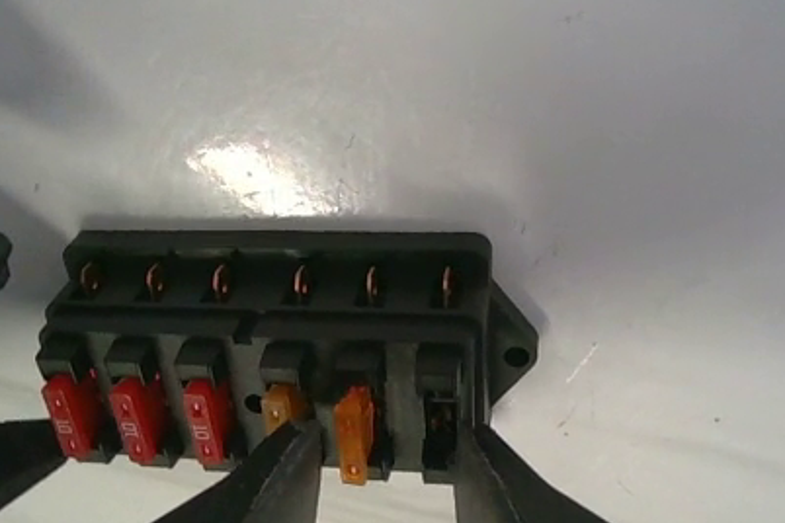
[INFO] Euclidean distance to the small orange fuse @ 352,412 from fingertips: 10 mm
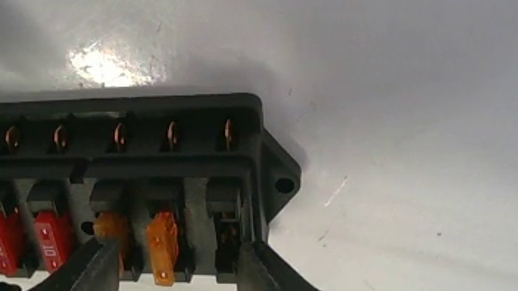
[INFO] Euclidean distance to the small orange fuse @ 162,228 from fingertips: 7 mm
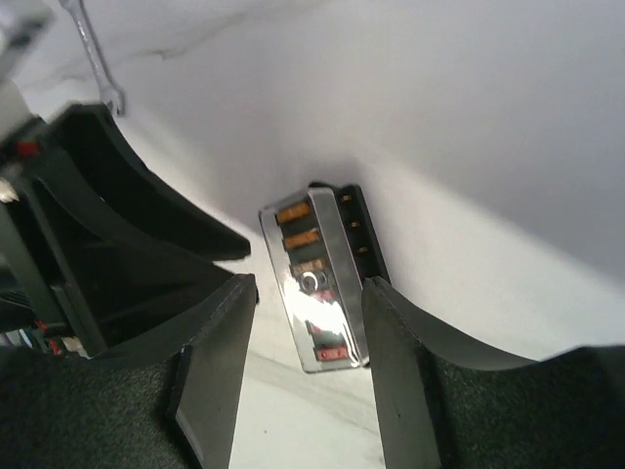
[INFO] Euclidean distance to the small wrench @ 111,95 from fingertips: 314 mm
